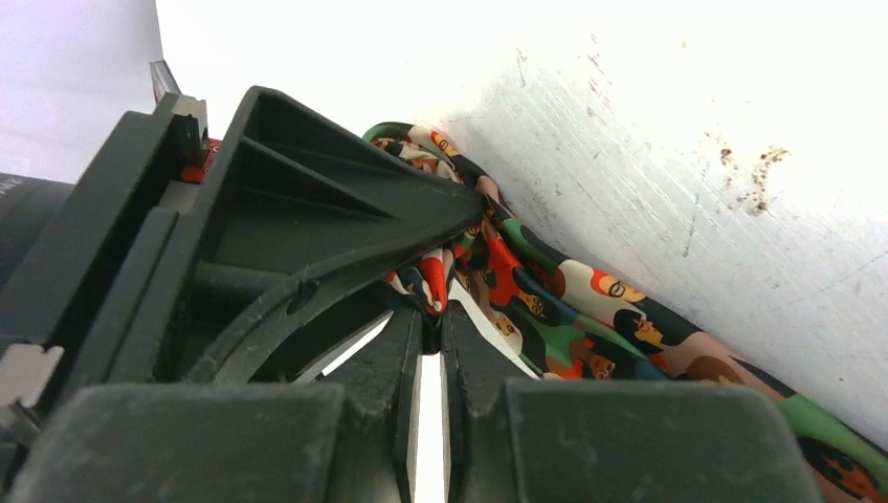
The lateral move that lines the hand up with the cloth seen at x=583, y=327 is 45 mm to the right.
